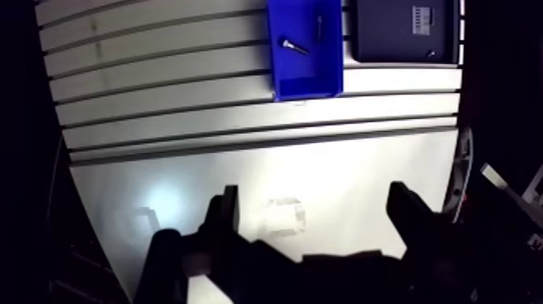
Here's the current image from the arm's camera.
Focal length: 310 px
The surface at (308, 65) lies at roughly 49.3 centimetres from the camera.
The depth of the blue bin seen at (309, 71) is 49.7 centimetres.
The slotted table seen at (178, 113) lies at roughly 51.8 centimetres from the camera.
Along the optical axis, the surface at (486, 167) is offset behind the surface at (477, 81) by 27.3 centimetres.
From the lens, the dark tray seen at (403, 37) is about 46.9 centimetres away.
